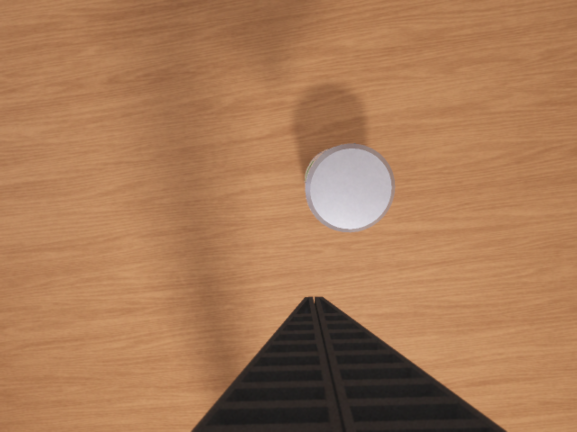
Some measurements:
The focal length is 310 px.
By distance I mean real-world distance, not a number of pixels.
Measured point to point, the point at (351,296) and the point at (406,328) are 3 inches apart.
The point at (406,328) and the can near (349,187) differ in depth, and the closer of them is the can near (349,187).
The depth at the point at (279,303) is 16 inches.
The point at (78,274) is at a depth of 16 inches.
